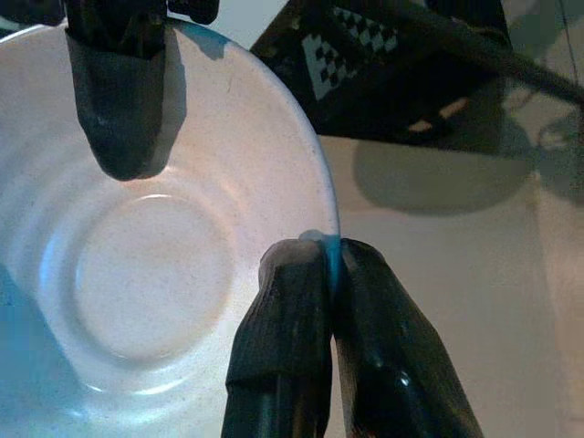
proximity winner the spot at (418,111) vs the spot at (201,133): the spot at (201,133)
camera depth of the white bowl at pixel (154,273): 5.4 inches
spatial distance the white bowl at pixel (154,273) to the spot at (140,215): 0.9 inches
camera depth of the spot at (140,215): 5.6 inches
